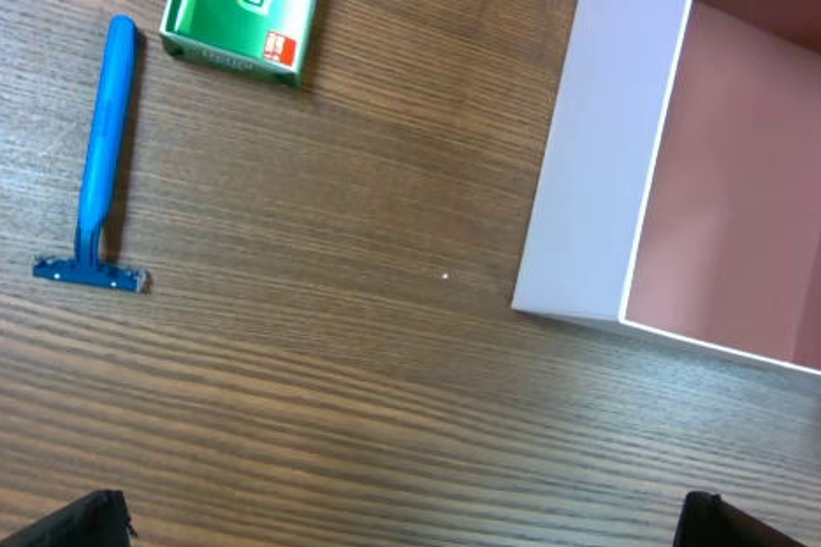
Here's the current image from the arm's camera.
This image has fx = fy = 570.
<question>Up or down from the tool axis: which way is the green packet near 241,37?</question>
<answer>up</answer>
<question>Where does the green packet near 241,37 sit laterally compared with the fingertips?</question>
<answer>left 6.6 cm</answer>
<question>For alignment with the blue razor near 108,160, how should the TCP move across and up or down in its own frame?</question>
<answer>left 12.3 cm, up 2.7 cm</answer>
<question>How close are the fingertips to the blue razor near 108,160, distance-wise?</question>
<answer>around 21.1 cm</answer>
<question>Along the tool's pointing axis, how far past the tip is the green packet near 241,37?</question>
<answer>around 18.8 cm</answer>
